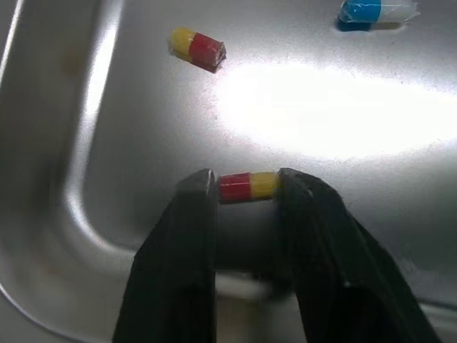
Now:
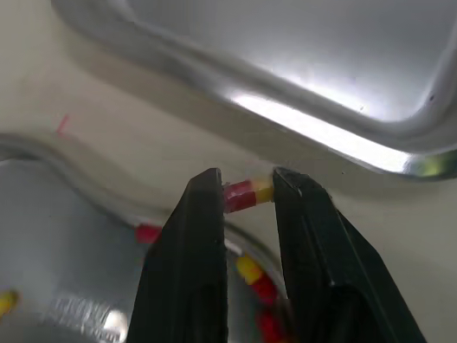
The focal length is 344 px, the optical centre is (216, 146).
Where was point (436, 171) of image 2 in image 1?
out of view
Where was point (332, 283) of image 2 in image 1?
on the gripper
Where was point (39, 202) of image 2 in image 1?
out of view
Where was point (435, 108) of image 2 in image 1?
out of view
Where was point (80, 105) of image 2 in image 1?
out of view
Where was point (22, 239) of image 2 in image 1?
out of view
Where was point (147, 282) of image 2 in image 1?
on the gripper
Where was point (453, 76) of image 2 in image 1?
out of view
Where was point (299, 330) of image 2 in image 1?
on the gripper
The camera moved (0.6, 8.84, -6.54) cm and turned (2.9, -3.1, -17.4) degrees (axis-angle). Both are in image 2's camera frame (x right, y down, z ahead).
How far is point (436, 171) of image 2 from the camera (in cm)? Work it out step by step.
Same point in image 1: out of view, so can't triangulate
Estimated depth ≈ 12.1 cm
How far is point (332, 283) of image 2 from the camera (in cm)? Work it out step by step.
Same point in image 1: it moves with the camera, so can't triangulate
Estimated depth ≈ 5.8 cm
